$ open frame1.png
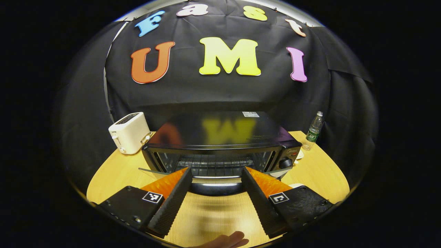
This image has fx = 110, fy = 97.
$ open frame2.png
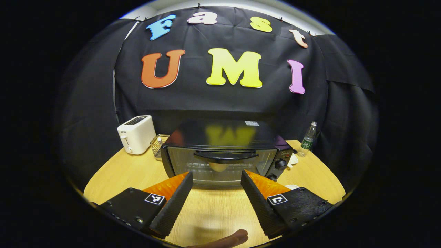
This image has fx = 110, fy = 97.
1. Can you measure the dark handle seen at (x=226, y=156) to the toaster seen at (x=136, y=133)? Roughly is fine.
0.40 m
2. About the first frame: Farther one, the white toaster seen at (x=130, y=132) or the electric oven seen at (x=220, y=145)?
the white toaster
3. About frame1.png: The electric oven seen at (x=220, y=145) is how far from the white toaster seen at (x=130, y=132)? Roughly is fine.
0.40 m
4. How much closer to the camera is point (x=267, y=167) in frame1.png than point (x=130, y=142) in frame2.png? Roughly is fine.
0.15 m
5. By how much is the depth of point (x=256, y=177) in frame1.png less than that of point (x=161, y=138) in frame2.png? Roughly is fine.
0.37 m
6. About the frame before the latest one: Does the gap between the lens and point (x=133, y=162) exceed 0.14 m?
yes
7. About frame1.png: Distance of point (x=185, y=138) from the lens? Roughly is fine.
0.20 m
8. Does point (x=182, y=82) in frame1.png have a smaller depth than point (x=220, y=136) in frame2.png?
no
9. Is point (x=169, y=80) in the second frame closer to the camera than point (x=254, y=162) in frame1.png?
no
